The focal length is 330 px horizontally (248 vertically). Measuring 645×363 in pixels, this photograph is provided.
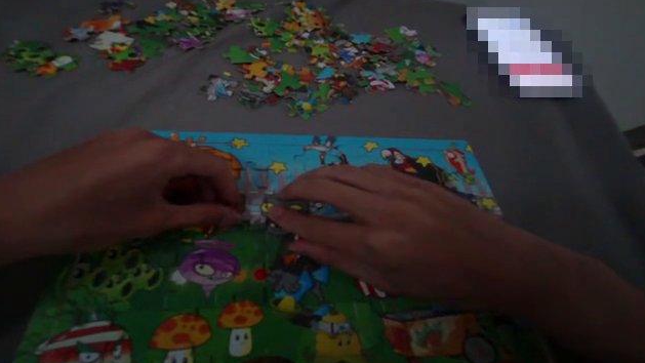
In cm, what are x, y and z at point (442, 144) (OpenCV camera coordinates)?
(10.3, -4.4, 29.6)

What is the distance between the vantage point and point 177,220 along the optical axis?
0.619 feet

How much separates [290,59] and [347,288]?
252mm

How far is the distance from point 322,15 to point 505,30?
0.21m

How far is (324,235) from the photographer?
0.20 metres

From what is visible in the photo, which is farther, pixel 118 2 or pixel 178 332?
pixel 118 2

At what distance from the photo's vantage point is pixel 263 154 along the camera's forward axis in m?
0.25

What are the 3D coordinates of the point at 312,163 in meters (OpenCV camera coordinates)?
(-0.009, -0.020, 0.260)

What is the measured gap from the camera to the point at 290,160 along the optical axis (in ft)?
0.84

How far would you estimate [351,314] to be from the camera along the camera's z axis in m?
0.23

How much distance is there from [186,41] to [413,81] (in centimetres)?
22.6

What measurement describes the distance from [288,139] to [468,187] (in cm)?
15.1

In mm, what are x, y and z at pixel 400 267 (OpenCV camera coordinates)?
(35, 51, 177)

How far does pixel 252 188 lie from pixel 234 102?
100 millimetres

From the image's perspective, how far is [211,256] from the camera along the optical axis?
0.708ft

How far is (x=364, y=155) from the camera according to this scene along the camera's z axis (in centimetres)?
27.3

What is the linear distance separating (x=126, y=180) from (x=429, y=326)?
0.20m

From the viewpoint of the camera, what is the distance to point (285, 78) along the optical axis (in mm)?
282

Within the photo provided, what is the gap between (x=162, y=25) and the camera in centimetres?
27.0

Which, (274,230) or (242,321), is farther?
(274,230)
